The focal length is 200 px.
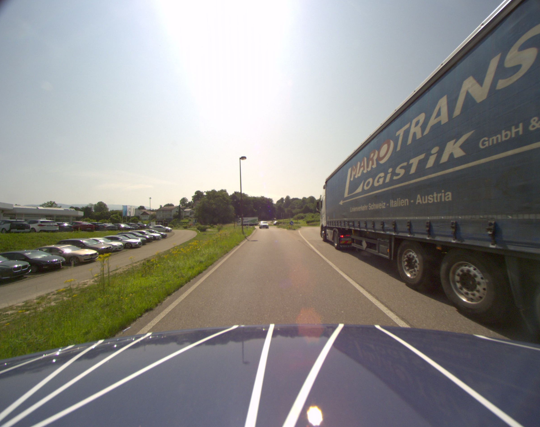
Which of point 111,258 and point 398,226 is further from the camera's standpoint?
point 111,258

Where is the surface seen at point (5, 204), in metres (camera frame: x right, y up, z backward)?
(-51.05, 1.59, -40.31)

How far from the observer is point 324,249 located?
10.7m

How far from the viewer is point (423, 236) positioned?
3688 millimetres

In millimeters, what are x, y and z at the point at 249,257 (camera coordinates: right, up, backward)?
(-917, -1995, -9186)

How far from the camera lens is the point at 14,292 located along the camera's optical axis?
1092 centimetres

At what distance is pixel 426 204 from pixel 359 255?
5.79 meters

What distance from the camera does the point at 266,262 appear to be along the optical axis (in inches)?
310

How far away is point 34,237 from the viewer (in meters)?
20.7

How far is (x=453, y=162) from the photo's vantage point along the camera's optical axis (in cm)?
309

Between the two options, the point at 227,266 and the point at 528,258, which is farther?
the point at 227,266

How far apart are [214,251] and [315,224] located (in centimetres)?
5392

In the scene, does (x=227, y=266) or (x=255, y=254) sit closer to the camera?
(x=227, y=266)

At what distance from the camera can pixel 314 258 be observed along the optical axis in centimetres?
855

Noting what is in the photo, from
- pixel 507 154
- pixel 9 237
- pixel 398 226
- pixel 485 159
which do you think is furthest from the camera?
pixel 9 237

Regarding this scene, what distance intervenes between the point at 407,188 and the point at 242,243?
1184 cm

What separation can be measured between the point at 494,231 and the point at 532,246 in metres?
0.40

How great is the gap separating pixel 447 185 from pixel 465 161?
1.40 feet

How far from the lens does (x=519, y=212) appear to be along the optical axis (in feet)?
7.19

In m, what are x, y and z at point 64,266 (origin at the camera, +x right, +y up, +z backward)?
(-15.81, -4.10, -15.76)

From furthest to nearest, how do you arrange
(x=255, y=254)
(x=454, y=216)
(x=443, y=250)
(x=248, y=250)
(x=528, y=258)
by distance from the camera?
(x=248, y=250) → (x=255, y=254) → (x=443, y=250) → (x=454, y=216) → (x=528, y=258)

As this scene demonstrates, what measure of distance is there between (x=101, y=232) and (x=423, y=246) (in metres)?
38.2

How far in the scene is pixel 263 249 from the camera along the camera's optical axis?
11413 mm
